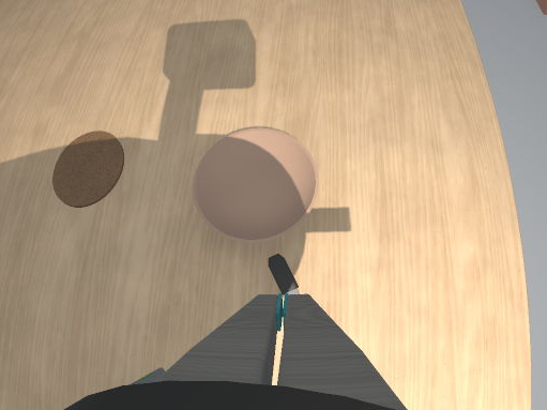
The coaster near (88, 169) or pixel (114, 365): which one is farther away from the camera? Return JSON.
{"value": "coaster near (88, 169)"}
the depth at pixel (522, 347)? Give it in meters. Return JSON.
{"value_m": 0.295}
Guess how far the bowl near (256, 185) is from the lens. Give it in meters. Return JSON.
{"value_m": 0.379}
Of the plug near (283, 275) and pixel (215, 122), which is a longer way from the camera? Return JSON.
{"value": "pixel (215, 122)"}
